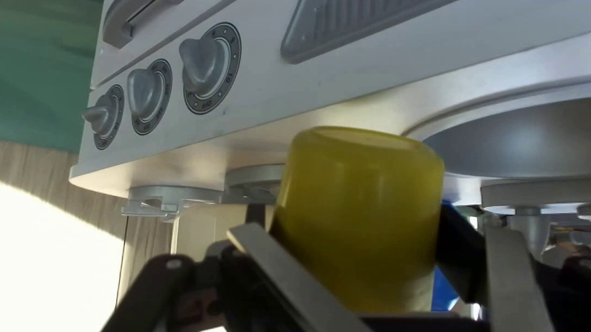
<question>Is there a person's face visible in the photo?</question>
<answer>No</answer>
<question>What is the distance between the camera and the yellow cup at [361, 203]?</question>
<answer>12.0 cm</answer>
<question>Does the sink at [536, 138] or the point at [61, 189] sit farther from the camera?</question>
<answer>the point at [61, 189]</answer>
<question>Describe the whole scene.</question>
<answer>A gripper holds a yellow cup-like object beside what looks like a toy kitchen unit. The unit is pale grey with a row of dark-ringed knobs and a round grey basin. A green surface and a wood-grain surface are visible on the left, with bright light falling on the lower left.</answer>
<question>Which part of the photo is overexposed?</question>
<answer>The lower left corner</answer>
